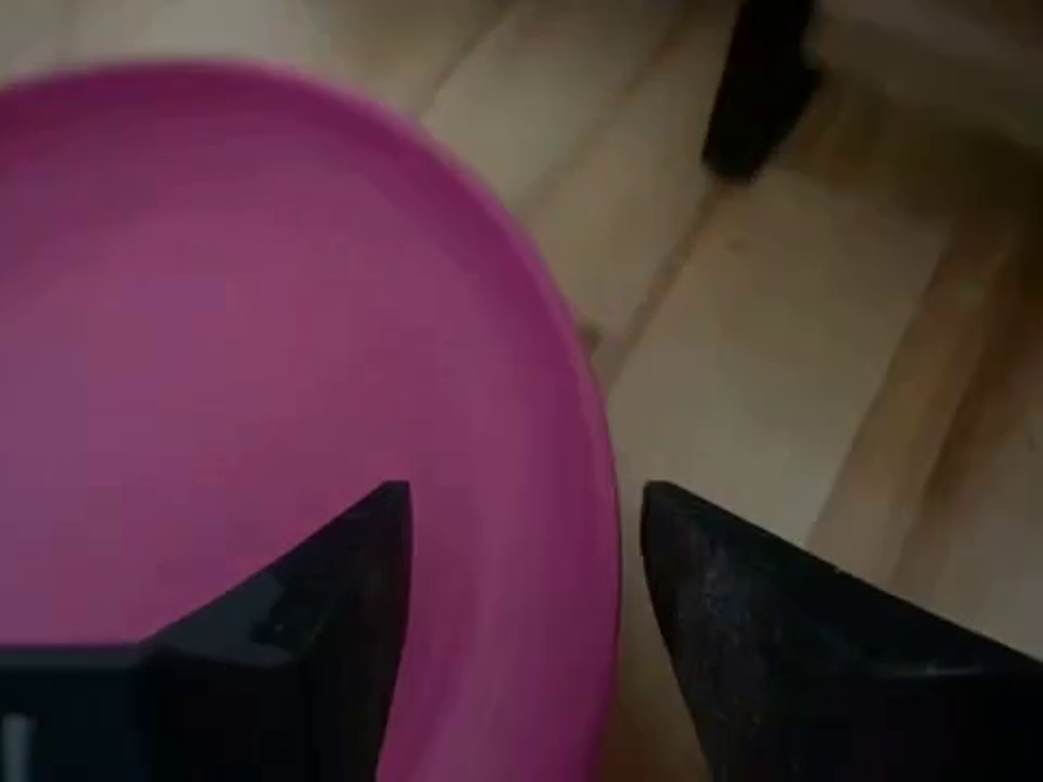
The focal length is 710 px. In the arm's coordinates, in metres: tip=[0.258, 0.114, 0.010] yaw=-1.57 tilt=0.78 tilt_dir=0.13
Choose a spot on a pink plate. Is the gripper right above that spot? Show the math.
Pink plate: pixel (146, 370)
Spot straight below the gripper: (541, 529)
Offset right in the image ≈ -0.079 m
Offset up in the image ≈ 0.037 m
Image right, in the arm's axes = (cos(yaw), sin(yaw)) = (cos(-1.57), sin(-1.57)) = (0.001, -1.000)
Image up, in the arm's axes = (-sin(yaw), cos(yaw)) = (1.000, 0.001)
Move = offset right × image right + offset up × image up = -0.079 × (0.001, -1.000) + 0.037 × (1.000, 0.001) = (0.037, 0.079) m
Target = tip + move = (0.258, 0.114) + (0.037, 0.079) = (0.295, 0.193) m
Length of the move = √(0.037² + 0.079²) = 0.087 m
Lined up (within 0.02 m)? 0.087 ≥ 0.02, so no
